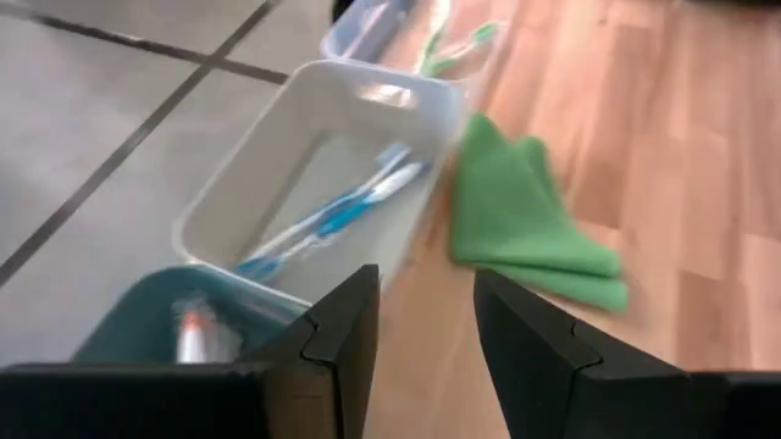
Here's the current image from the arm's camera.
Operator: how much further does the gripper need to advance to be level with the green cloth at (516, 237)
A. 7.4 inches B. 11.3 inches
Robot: A
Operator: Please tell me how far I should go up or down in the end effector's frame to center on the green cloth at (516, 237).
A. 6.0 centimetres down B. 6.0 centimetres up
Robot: A
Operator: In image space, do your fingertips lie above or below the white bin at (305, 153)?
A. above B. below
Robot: B
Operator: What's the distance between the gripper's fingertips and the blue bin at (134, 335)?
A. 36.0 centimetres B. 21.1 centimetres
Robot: B
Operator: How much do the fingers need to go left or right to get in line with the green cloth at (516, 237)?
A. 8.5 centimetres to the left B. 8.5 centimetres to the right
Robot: B
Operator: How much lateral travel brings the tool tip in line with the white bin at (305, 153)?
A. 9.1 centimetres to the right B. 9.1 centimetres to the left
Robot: B
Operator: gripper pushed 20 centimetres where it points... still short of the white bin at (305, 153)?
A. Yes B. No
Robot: A
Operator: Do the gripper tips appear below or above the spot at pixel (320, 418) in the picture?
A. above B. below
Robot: A
